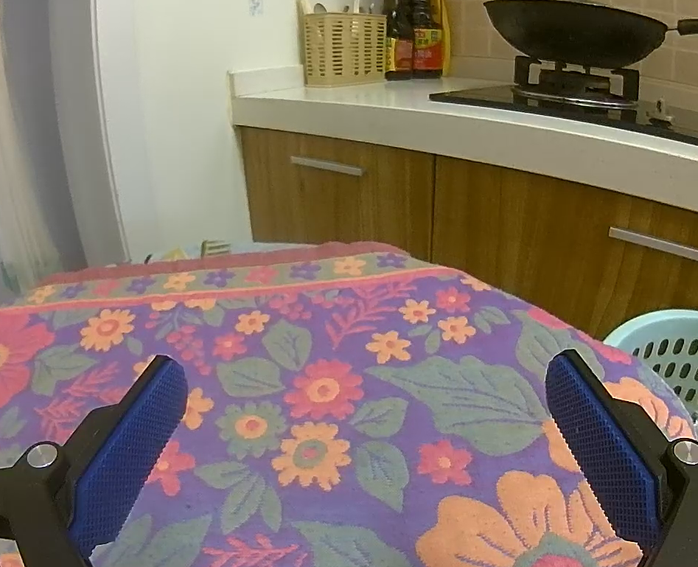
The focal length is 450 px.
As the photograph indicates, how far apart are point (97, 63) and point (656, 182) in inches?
28.15

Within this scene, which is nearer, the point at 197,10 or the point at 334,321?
the point at 334,321

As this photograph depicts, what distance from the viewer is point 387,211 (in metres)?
0.618

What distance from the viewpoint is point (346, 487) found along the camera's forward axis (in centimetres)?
20.7

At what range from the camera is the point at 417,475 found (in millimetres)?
210

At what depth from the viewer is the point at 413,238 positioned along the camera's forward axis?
1.994 ft

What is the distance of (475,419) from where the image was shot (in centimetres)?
23.8

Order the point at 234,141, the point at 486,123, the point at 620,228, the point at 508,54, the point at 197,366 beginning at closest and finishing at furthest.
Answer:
the point at 197,366
the point at 620,228
the point at 486,123
the point at 234,141
the point at 508,54

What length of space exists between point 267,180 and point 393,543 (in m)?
0.674

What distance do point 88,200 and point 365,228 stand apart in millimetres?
524

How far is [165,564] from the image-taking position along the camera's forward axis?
0.166 metres

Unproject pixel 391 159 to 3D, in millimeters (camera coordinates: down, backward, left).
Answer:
(-161, -574, -54)

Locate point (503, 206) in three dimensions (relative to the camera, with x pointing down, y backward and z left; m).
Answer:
(-0.087, -0.497, -0.178)

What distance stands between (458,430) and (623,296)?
0.325 m

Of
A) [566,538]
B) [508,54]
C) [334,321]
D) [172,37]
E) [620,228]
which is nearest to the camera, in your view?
[566,538]

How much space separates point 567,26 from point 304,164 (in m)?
0.449

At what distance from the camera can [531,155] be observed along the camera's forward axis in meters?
0.435

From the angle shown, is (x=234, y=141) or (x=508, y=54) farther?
(x=508, y=54)

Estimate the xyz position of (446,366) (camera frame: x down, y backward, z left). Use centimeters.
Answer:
(5.3, -27.8, -6.0)

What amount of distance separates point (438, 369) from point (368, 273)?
131mm

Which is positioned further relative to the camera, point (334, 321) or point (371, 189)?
point (371, 189)

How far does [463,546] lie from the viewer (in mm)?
172

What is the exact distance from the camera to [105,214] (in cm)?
67.9
